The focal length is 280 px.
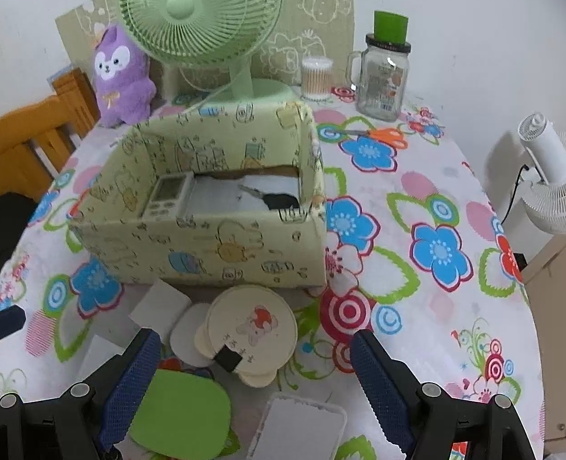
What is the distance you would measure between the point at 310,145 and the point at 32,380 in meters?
0.375

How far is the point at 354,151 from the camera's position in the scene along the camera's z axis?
14.63 inches

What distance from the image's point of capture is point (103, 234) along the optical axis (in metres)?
0.179

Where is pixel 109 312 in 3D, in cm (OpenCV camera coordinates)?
(-17.4, 8.0, 23.1)

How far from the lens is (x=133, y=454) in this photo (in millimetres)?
149

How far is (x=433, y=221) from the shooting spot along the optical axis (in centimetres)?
29.5

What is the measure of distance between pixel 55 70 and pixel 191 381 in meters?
0.722

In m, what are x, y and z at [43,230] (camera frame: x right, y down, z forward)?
(-0.361, -0.010, 0.306)

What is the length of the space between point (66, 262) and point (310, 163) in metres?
0.310

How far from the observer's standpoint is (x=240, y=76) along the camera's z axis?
0.406 m

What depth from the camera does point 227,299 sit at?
21.2 cm

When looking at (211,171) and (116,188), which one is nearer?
(116,188)

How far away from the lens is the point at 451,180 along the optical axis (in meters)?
0.341

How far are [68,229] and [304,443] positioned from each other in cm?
38.3

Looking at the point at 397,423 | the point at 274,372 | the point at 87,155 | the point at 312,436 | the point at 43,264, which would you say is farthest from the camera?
the point at 87,155

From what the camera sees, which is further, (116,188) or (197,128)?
(197,128)

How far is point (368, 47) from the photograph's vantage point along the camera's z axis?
0.354 meters
